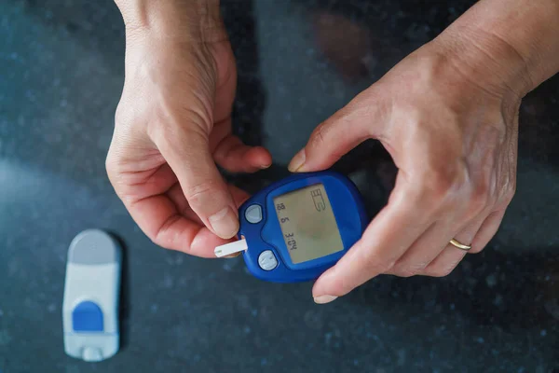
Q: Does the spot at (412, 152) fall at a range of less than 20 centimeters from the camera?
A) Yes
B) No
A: B
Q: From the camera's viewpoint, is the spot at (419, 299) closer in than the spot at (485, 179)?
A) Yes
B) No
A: B
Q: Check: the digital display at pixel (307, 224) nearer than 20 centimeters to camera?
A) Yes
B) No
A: B
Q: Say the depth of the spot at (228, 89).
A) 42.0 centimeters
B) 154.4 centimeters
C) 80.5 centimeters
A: A
